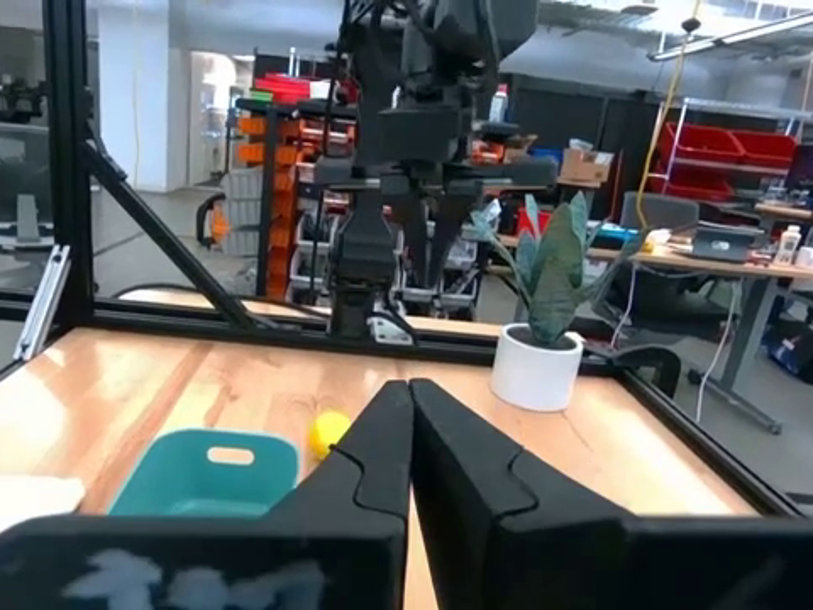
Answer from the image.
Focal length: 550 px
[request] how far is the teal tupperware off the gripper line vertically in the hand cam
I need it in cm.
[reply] down: 19.8
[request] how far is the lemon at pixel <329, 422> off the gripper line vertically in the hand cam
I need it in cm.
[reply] down: 20.2
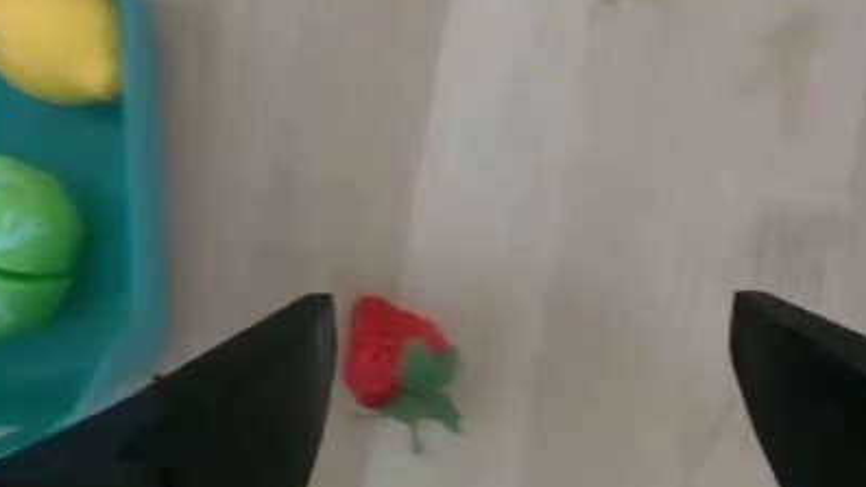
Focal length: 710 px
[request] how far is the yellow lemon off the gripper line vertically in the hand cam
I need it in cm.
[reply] up: 3.6
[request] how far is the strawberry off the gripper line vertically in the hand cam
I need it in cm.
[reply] down: 5.6
